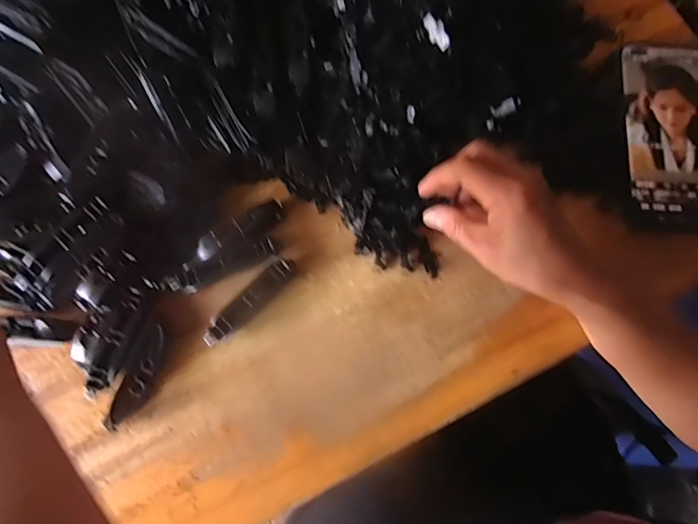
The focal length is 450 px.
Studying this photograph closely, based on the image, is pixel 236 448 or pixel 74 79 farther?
pixel 74 79

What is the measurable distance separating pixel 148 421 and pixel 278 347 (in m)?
0.104

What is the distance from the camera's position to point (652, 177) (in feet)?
1.155

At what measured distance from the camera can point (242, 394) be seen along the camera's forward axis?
331mm

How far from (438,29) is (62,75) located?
296 mm

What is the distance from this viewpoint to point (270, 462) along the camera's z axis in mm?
319

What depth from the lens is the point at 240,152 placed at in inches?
14.13

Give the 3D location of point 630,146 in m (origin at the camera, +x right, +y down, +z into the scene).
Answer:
(0.227, -0.093, 0.358)

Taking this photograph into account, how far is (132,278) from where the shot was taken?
331 mm

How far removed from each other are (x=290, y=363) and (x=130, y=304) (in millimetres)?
122

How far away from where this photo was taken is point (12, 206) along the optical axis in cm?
33.6

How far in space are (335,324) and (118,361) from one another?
15.4cm

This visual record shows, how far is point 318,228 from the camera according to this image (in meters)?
0.357

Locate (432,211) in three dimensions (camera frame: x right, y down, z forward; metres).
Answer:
(0.062, -0.036, 0.329)

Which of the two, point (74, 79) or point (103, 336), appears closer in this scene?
point (103, 336)

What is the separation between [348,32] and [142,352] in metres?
0.281

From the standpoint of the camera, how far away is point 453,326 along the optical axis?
340 mm

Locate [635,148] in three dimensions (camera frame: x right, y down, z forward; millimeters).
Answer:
(231, -91, 356)

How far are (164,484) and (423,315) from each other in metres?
0.217

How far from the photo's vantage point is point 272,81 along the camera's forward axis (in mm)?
354

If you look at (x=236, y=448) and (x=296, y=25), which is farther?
(x=296, y=25)
